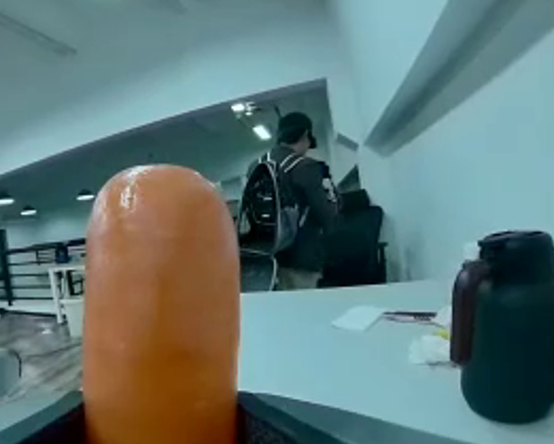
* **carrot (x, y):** column 164, row 404
